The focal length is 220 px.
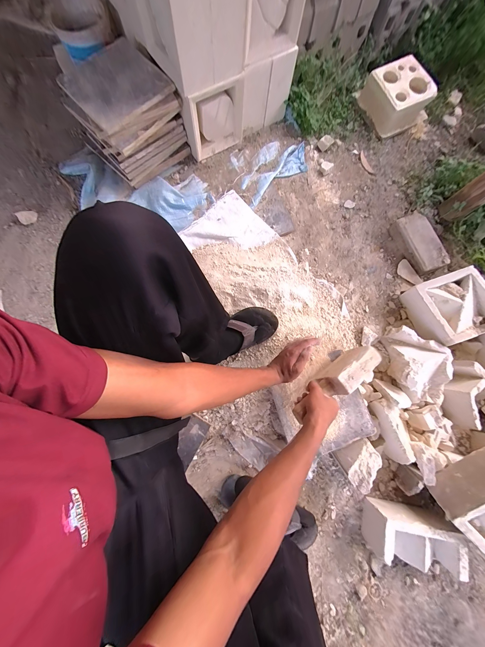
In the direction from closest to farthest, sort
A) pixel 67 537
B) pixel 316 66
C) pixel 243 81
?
pixel 67 537 → pixel 243 81 → pixel 316 66

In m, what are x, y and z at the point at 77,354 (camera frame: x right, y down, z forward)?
(-0.171, 0.032, 0.225)

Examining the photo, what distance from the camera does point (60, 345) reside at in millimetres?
216

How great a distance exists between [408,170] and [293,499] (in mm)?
1241

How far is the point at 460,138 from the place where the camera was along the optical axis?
960 millimetres

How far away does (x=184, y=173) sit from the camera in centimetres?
80.7

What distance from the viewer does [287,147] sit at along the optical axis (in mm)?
874

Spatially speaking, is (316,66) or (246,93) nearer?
(246,93)

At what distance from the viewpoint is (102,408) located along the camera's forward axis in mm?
252

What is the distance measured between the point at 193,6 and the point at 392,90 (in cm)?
85.2

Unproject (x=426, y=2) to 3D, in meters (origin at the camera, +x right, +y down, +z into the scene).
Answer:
(0.759, -1.322, 0.894)

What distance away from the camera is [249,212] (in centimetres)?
78.7

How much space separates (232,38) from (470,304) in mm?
1022

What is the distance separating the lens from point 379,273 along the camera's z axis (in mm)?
781

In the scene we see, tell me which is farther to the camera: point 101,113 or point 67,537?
point 101,113

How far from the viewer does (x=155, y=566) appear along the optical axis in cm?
27.2

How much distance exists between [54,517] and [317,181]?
110.6 centimetres

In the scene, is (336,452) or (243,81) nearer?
(336,452)

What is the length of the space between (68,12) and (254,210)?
3.156 ft

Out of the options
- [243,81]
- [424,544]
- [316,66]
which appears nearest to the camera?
[424,544]

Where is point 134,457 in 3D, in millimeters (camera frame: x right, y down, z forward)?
(-156, 194, 314)

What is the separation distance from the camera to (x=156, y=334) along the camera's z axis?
27.2cm

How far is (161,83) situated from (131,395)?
0.845 metres
